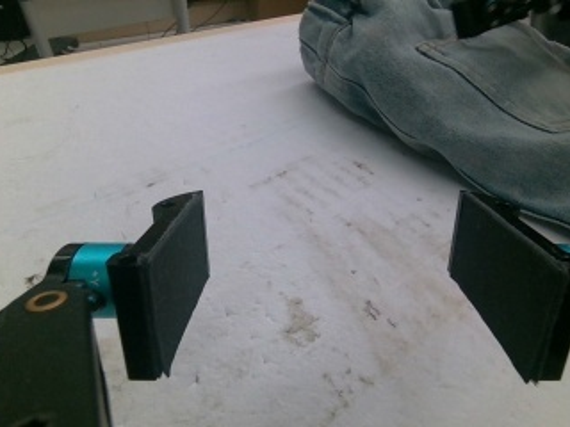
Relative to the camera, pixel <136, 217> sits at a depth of 20.0 cm.
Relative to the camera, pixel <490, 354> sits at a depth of 14.7 cm.
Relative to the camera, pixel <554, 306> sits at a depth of 6.9 cm.
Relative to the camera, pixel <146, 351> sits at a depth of 7.7 cm.
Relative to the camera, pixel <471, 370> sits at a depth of 14.2 cm.
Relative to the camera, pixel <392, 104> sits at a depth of 23.1 cm.
